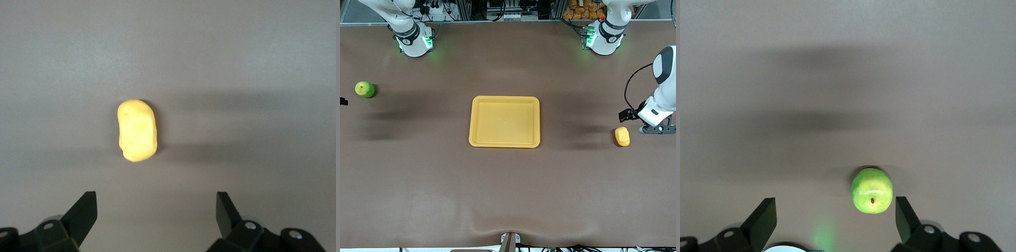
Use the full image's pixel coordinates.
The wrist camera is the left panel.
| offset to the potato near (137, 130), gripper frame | left 1 in, up 2 in and forward 4 in |
